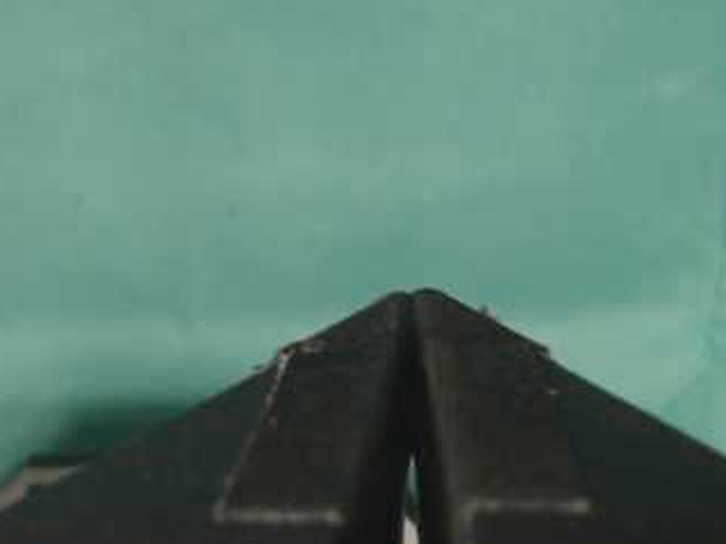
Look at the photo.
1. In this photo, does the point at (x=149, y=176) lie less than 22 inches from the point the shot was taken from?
Yes.
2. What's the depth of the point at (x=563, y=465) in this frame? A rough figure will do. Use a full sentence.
From the lens, the point at (x=563, y=465) is about 4 inches away.
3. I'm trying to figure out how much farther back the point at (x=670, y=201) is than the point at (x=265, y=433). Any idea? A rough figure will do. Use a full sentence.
Subtracting the depth of the point at (x=265, y=433) from that of the point at (x=670, y=201) gives 12 inches.
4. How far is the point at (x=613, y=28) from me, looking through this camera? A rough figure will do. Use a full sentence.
Relative to the camera, the point at (x=613, y=28) sits at a depth of 16 inches.
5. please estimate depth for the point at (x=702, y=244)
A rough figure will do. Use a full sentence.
The point at (x=702, y=244) is at a depth of 17 inches.
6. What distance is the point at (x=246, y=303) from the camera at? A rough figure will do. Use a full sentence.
The point at (x=246, y=303) is at a depth of 16 inches.
